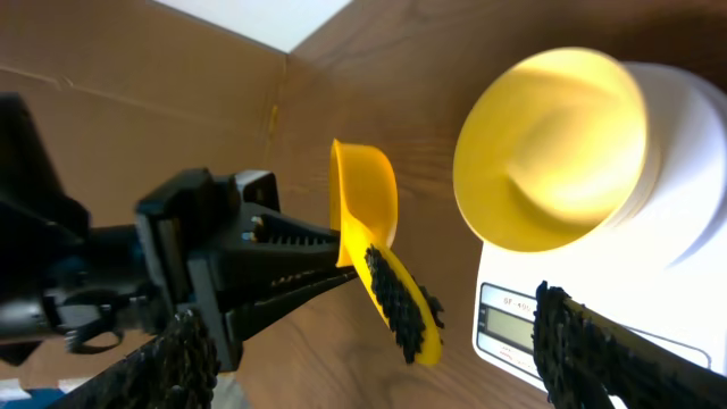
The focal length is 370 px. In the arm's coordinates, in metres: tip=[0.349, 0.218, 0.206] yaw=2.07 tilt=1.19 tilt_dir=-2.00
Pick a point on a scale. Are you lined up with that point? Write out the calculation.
Scale: at (644, 274)
Where the gripper would land if lowered vertically: (396, 339)
Error right in the image ≈ 0.005 m
Error up in the image ≈ 0.038 m
Image right, in the arm's axes = (cos(yaw), sin(yaw)) = (cos(2.07), sin(2.07)) = (-0.479, 0.878)
Image up, in the arm's axes = (-sin(yaw), cos(yaw)) = (-0.878, -0.479)
Move = error right * image right + error up * image up = 0.005 * (-0.479, 0.878) + 0.038 * (-0.878, -0.479) = (-0.036, -0.014) m
Goal = tip + move = (0.349, 0.218) + (-0.036, -0.014) = (0.313, 0.204) m
Length of the move = sqrt((-0.036)^2 + (-0.014)^2) = 0.039 m
Lined up (within 0.02 m)? 0.039 >= 0.02, so no
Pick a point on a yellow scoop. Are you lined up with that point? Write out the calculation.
Yellow scoop: at (365, 200)
Where the gripper would land if lowered vertically: (396, 339)
Error right in the image ≈ -0.047 m
Error up in the image ≈ 0.064 m
Image right, in the arm's axes = (cos(yaw), sin(yaw)) = (cos(2.07), sin(2.07)) = (-0.479, 0.878)
Image up, in the arm's axes = (-sin(yaw), cos(yaw)) = (-0.878, -0.479)
Move = error right * image right + error up * image up = -0.047 * (-0.479, 0.878) + 0.064 * (-0.878, -0.479) = (-0.034, -0.072) m
Goal = tip + move = (0.349, 0.218) + (-0.034, -0.072) = (0.315, 0.146) m
Length of the move = sqrt((-0.034)^2 + (-0.072)^2) = 0.080 m
Lined up (within 0.02 m)? 0.080 >= 0.02, so no
